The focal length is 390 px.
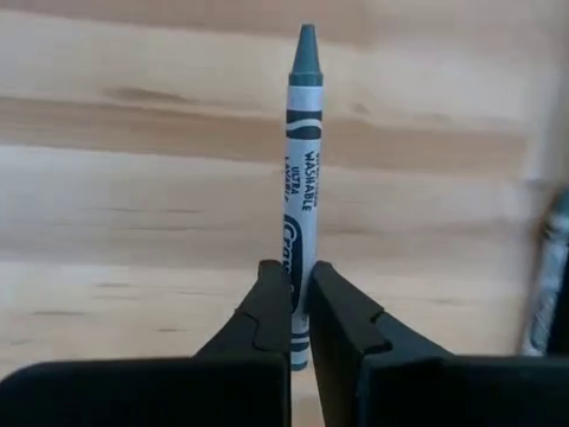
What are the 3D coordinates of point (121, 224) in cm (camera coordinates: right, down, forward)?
(-6.2, 0.4, 14.3)

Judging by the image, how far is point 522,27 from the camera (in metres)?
0.150

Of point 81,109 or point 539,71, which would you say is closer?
point 81,109

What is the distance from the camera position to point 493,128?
0.515ft

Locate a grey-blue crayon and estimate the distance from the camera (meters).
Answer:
(300, 178), 0.094 meters

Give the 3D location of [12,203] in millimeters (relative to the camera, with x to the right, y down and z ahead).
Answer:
(-101, -4, 136)

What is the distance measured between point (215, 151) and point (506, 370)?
123 millimetres

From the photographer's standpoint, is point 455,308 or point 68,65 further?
point 455,308

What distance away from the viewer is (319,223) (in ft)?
0.508

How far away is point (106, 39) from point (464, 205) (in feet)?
0.498

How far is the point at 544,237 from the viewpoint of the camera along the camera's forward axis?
171mm

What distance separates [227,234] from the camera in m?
0.150

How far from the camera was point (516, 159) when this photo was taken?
0.529 feet

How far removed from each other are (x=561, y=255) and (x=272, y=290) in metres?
0.148

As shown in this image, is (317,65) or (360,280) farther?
(360,280)

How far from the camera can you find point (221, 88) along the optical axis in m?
0.138

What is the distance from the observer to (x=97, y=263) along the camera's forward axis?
14.5 centimetres

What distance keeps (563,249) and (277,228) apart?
4.87 inches
